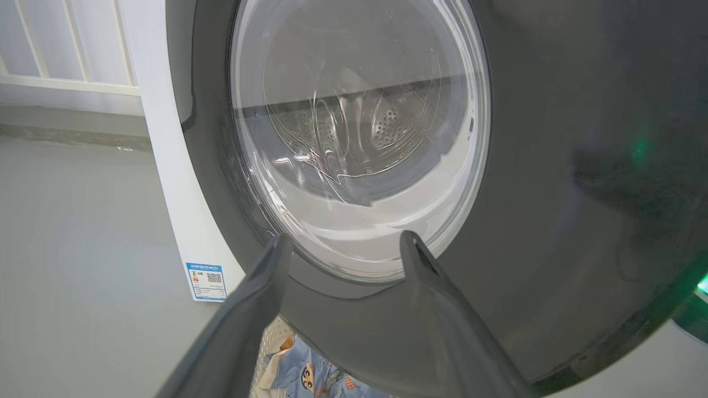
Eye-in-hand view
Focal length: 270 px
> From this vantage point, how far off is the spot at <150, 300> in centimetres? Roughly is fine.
57
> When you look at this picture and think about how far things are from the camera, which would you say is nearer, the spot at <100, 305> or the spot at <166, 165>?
spot at <166, 165>
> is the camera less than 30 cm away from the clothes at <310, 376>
no
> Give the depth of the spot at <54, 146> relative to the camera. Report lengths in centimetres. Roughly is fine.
111
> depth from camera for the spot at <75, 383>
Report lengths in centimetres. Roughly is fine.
42
